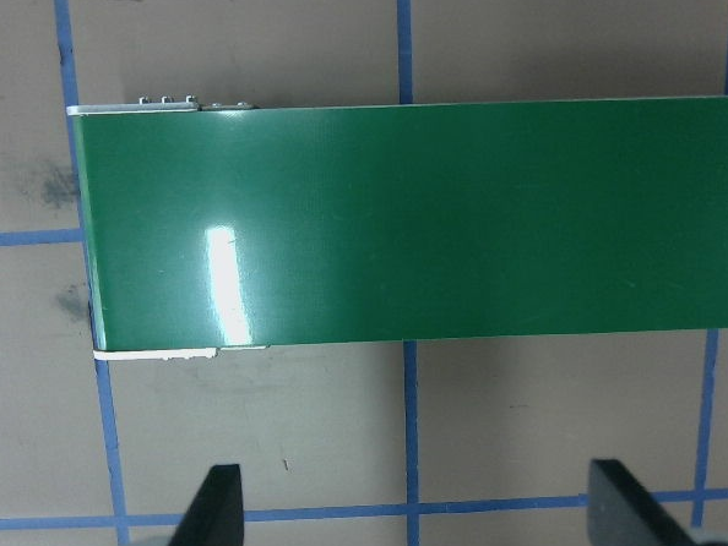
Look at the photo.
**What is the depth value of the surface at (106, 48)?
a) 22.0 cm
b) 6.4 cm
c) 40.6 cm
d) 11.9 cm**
c) 40.6 cm

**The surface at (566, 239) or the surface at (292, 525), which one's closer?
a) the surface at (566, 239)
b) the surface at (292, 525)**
a) the surface at (566, 239)

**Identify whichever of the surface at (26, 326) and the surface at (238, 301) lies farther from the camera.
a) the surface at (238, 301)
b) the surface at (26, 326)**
b) the surface at (26, 326)

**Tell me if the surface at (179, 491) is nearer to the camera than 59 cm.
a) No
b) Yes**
b) Yes

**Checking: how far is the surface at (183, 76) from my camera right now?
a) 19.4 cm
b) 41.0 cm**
b) 41.0 cm

